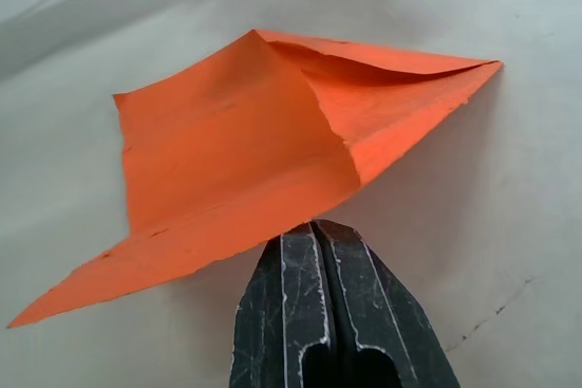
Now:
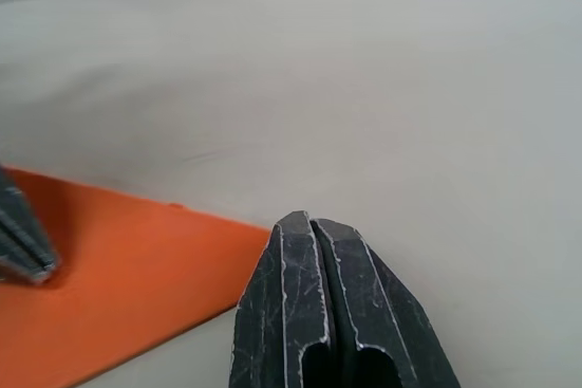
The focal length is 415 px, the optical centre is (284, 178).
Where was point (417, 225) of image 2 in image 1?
out of view
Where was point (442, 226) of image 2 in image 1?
out of view
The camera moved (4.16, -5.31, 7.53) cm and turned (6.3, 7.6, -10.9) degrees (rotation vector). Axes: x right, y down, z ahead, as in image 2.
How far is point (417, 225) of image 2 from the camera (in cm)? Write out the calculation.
In image 1: out of view, so can't triangulate
Depth: about 10.6 cm
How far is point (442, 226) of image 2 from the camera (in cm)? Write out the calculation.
In image 1: out of view, so can't triangulate
Depth: about 10.6 cm
